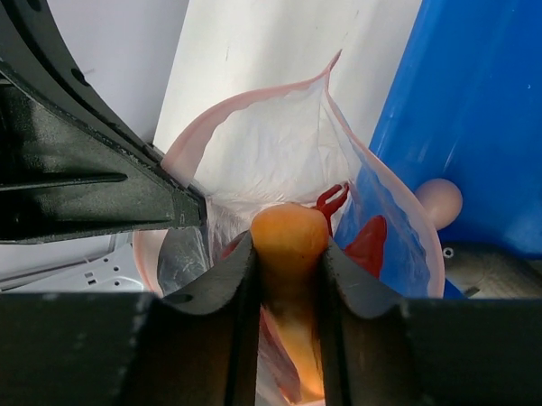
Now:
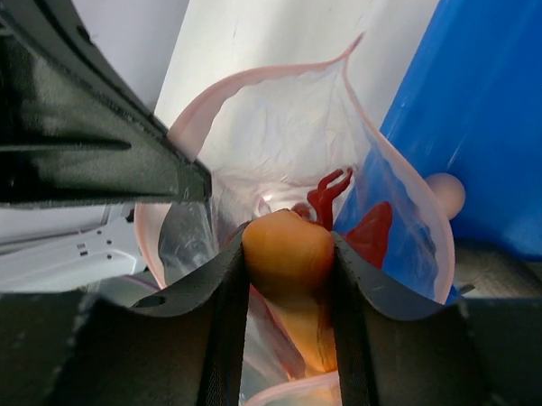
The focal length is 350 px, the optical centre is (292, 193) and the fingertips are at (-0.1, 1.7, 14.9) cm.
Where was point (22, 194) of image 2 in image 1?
[26, 230]
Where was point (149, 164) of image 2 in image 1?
[145, 193]
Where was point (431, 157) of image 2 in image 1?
[426, 163]
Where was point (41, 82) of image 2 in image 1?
[40, 124]
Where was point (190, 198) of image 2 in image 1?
[186, 223]
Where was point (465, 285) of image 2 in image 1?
[470, 288]
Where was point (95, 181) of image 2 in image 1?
[95, 213]
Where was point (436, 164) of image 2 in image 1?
[431, 170]
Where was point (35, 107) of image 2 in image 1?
[35, 148]
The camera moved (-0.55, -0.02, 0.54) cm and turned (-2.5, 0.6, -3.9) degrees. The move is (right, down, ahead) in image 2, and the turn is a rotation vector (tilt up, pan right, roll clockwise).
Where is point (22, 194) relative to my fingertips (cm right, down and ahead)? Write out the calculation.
Match in image 1: (26, 230)
Lens distortion: small
Without the rotation = (26, 230) rotated by (2.5, -0.6, 3.9) degrees = (19, 196)
Parallax in x = 19 - 22 = -3 px, too small to triangulate
Estimated depth: about 13.7 cm
Right of the camera: about -10.8 cm
Down from the camera: about 0.1 cm
Offset = (right, down, depth) - fingertips = (-10.8, 0.1, 13.7) - (-0.1, 1.7, 14.9) = (-10.7, -1.6, -1.2) cm
If I closed now, would that point be between the fingertips? no
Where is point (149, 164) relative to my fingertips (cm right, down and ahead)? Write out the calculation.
Match in image 1: (145, 193)
Lens distortion: small
Without the rotation = (145, 193) rotated by (2.5, -0.6, 3.9) degrees = (141, 168)
Parallax in x = 141 - 149 = -8 px, too small to triangulate
Estimated depth: about 14.4 cm
Right of the camera = (x - centre x) * depth / focal length = (149 - 292) * 14.4 / 350 = -5.9 cm
Down from the camera = (y - centre y) * depth / focal length = (164 - 193) * 14.4 / 350 = -1.2 cm
Offset = (right, down, depth) - fingertips = (-5.9, -1.2, 14.4) - (-0.1, 1.7, 14.9) = (-5.8, -2.9, -0.5) cm
If I closed now, would that point be between the fingertips? no
